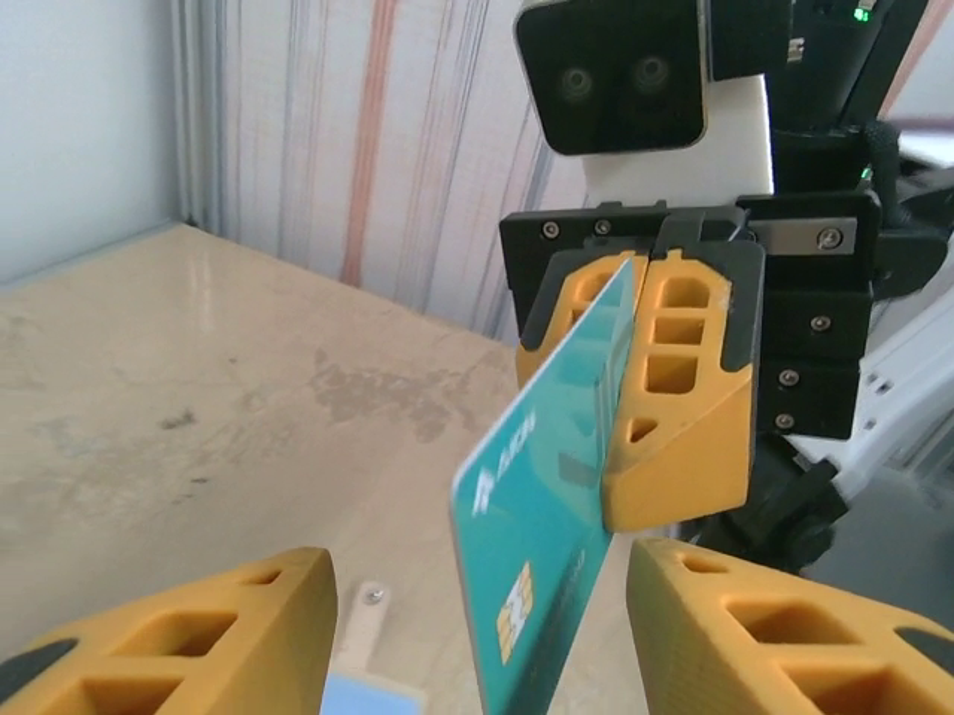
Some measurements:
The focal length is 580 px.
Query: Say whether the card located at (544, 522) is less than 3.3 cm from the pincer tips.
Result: Yes
